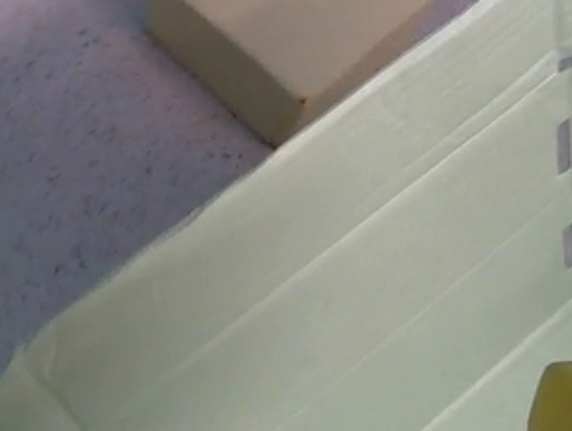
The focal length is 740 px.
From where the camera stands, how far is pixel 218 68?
15.27 inches

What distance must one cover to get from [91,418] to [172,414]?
0.070 feet

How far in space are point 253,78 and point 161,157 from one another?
0.06m

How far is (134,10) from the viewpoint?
1.347 feet

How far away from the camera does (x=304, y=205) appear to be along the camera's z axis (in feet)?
0.53

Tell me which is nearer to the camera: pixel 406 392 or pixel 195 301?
pixel 195 301

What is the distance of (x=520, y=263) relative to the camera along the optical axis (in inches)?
9.04

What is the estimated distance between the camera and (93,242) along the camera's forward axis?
330 millimetres

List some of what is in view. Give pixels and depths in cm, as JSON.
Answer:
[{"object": "panel", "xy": [369, 280], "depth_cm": 19.1}]

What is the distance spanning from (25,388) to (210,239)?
0.05m

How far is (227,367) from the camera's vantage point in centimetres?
17.5

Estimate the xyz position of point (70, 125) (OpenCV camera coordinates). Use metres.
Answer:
(-0.107, -0.044, 0.355)

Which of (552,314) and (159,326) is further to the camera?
(552,314)

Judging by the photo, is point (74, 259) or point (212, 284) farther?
point (74, 259)

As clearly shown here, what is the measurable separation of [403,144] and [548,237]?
81 millimetres

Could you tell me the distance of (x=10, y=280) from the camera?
0.31 m

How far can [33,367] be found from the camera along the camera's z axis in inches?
5.49

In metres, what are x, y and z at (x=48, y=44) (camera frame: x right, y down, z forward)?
(-0.127, -0.091, 0.373)
